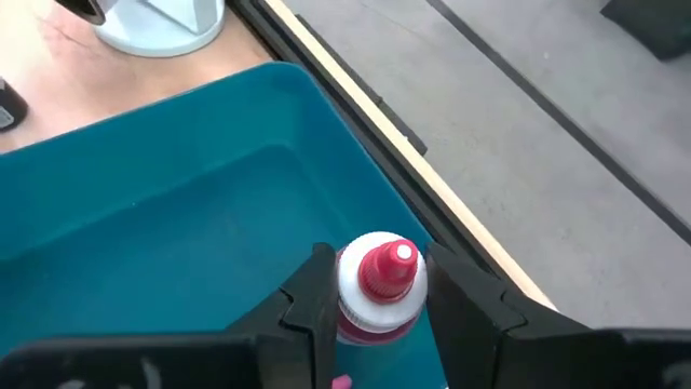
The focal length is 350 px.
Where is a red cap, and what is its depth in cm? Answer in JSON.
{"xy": [390, 260], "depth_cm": 8.5}
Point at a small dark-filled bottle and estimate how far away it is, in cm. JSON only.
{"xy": [13, 104], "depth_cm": 21.9}
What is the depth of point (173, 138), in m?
0.197
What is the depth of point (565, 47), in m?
1.834
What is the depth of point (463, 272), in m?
0.083
